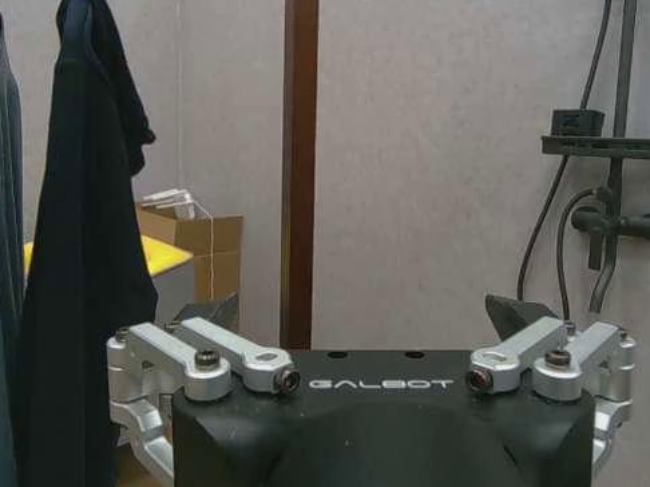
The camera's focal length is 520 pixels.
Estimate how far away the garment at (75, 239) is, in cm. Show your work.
Physical span ≈ 9.6 cm
Opposite edges: (36, 235), (140, 248)
Span in pixels = sqrt((140 - 36)^2 + (248 - 235)^2) = 105 px
Depth = focal length * physical span / span in pixels = 520 * 9.6 / 105 = 47.5 cm
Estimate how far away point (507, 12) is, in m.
1.295
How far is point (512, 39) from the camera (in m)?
1.291
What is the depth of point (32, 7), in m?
2.133
